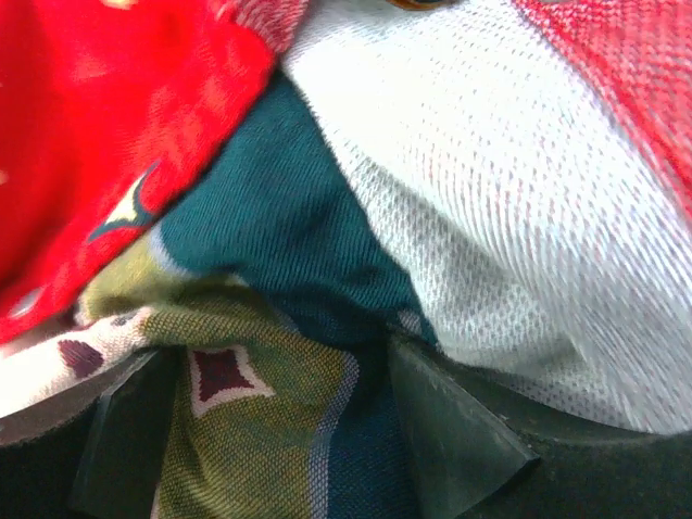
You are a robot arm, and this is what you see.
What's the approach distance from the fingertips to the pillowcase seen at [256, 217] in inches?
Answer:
0.2 in in the pointing direction.
